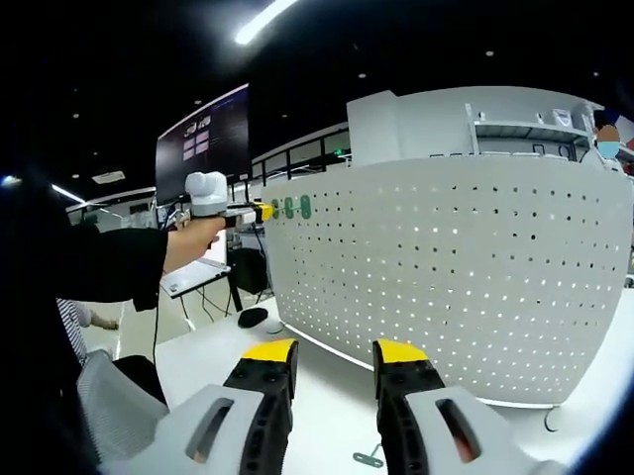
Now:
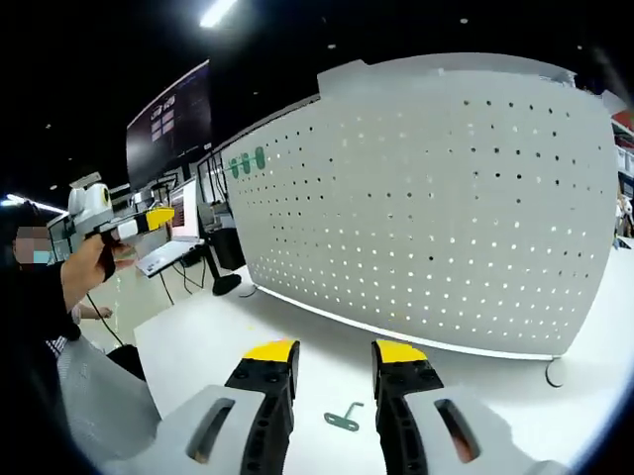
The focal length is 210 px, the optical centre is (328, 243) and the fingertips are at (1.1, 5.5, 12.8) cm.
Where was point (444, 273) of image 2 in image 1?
[458, 320]
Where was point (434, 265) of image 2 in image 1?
[450, 312]
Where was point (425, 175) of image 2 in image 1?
[451, 233]
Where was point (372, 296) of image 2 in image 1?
[391, 336]
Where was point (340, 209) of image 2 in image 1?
[370, 256]
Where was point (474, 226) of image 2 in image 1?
[488, 281]
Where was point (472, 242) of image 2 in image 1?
[485, 295]
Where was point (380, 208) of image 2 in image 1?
[407, 258]
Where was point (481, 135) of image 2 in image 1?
[503, 199]
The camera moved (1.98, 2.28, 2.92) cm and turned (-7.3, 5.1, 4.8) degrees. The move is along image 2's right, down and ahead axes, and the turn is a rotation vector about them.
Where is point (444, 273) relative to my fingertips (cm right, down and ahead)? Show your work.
Match in image 1: (458, 320)
Lens distortion: too large to triangulate
Estimated depth ≈ 22.8 cm
Right of the camera ≈ 14.2 cm
Down from the camera ≈ 3.7 cm
Offset = (right, down, depth) − fingertips = (14.2, 3.7, 22.8) − (1.1, 5.5, 12.8) = (13.1, -1.8, 10.0) cm
Between the fingers? no
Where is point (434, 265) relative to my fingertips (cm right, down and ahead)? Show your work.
Match in image 1: (450, 312)
Lens distortion: too large to triangulate
Estimated depth ≈ 23.3 cm
Right of the camera ≈ 12.9 cm
Down from the camera ≈ 2.8 cm
Offset = (right, down, depth) − fingertips = (12.9, 2.8, 23.3) − (1.1, 5.5, 12.8) = (11.8, -2.7, 10.5) cm
Between the fingers? no
